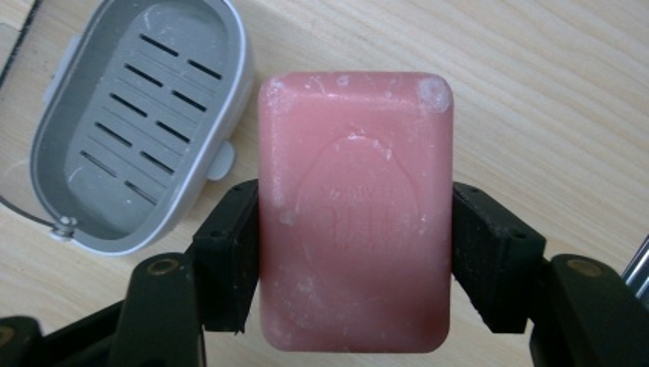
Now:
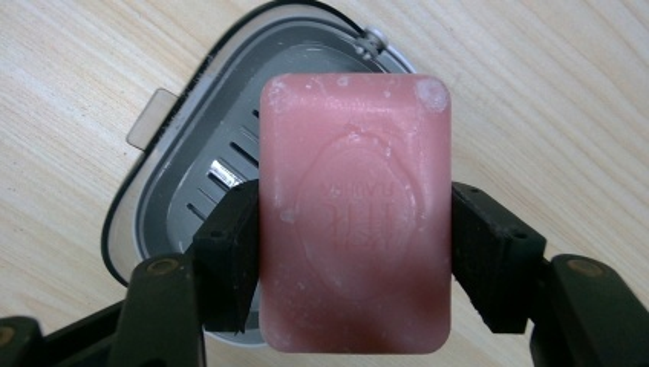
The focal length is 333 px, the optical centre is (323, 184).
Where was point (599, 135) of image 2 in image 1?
[456, 52]
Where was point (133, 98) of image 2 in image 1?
[47, 84]
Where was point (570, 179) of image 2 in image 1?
hidden
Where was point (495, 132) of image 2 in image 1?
[358, 64]
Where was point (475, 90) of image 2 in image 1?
[331, 31]
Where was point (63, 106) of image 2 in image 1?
out of view
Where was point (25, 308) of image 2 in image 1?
out of view
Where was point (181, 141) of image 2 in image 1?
[62, 93]
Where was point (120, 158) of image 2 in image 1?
hidden
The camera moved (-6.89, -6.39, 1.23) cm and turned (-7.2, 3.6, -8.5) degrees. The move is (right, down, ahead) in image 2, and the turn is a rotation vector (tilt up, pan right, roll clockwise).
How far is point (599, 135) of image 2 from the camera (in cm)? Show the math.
Same point in image 1: (456, 52)
Lens distortion: small
Without the rotation = (456, 52) rotated by (7.2, -3.6, 8.5) degrees = (461, 26)
Parallax in x = 461 - 599 = -138 px
Pixels from centre = 461 - 323 = 138 px
Depth = (focal length * move right - pixels from centre * move ahead) / parallax = (333 * (-6.89) - 138 * 1.23) / (-138) = (-2294.37 - 169.74) / (-138) = -2464.11 / (-138) = 17.9 cm
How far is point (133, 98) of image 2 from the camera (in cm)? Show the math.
Same point in image 1: (47, 84)
Lens distortion: small
Without the rotation = (47, 84) rotated by (7.2, -3.6, 8.5) degrees = (16, -18)
Parallax in x = 16 - 133 = -117 px
Pixels from centre = 16 - 323 = -307 px
Depth = (focal length * move right - pixels from centre * move ahead) / parallax = (333 * (-6.89) - (-307) * 1.23) / (-117) = (-2294.37 - (-377.61)) / (-117) = -1916.76 / (-117) = 16.4 cm
